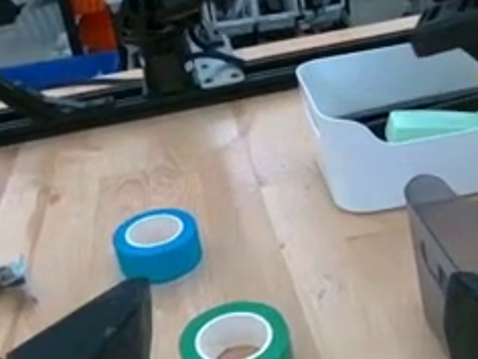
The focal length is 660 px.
<question>For a 30mm opening, is the blue roll near (156,236) narrow enough? (yes/no)</question>
<answer>no</answer>
<question>Straight-line distance, the blue roll near (156,236) to the green roll near (237,353) (millimeters)? Tell me briefly.</question>
<answer>Straight-line distance, the blue roll near (156,236) to the green roll near (237,353): 144mm.</answer>
